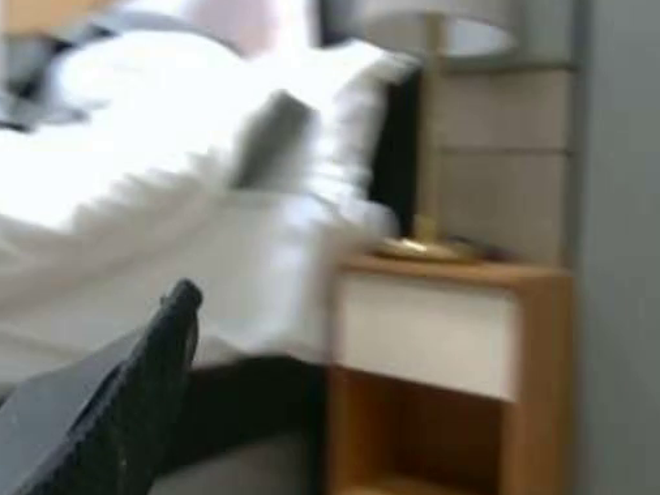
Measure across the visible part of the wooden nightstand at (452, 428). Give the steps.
Physical size ≈ 48.3 cm
Edges: (331, 422), (569, 434)
Apparent size = √((569 − 331)² + (434 − 422)²) = 238 px
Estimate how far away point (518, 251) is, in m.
1.368
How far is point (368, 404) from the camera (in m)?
1.344
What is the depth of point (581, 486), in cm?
134.1
